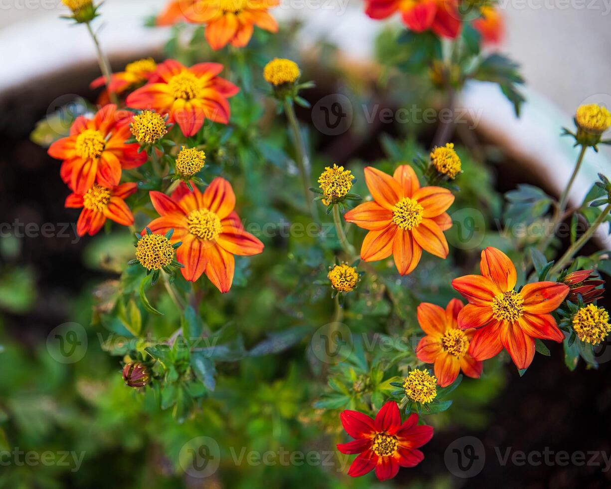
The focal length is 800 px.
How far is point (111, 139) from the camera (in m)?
0.278
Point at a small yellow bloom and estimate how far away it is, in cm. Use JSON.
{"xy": [335, 182], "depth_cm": 26.2}
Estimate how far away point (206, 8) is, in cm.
31.4
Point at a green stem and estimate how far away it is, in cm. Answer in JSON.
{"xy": [301, 156], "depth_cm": 32.9}
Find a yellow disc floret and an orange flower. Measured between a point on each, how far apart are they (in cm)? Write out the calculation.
Yellow disc floret: at (154, 252), depth: about 25.5 cm
Orange flower: at (507, 310), depth: about 25.9 cm
Gap in the image plane: about 11.5 cm
Depth gap = 25.9 - 25.5 = 0.4 cm
Distance = sqrt(gap in the image plane^2 + depth gap^2) = sqrt(11.5^2 + 0.4^2) = 11.5 cm
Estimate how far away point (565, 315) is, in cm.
26.2
